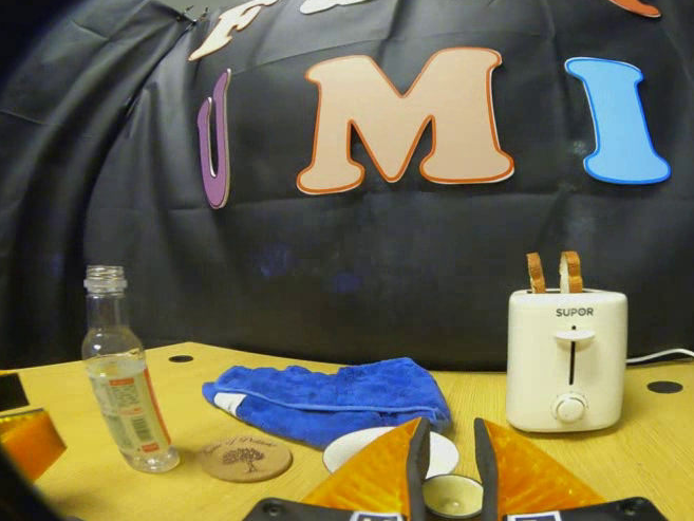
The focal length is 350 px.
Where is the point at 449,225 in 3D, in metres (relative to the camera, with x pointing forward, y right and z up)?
(0.533, 0.167, 0.067)

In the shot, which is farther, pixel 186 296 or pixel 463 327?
pixel 186 296

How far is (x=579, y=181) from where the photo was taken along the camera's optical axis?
438 mm

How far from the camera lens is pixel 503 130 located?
49.1 centimetres

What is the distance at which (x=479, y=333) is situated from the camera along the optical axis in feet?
1.740

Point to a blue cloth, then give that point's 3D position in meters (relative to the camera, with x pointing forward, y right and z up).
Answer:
(329,399), at (0.362, -0.030, -0.180)

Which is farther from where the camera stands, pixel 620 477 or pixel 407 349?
pixel 407 349

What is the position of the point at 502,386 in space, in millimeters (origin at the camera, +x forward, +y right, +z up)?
(453, 234, -229)

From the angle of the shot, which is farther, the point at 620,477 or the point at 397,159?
the point at 397,159

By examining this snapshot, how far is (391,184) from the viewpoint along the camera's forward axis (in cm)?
56.6

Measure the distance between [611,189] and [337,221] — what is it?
485 millimetres

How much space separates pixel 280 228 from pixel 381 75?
39.1cm

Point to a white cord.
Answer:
[672, 354]

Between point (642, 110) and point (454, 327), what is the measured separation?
0.590 metres

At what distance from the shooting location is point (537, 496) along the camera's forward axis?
0.061m

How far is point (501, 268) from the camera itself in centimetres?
50.3

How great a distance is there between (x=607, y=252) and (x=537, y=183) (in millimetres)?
178

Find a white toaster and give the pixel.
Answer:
[566, 358]

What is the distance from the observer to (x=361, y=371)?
0.442 m

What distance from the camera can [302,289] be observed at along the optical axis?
0.655 metres
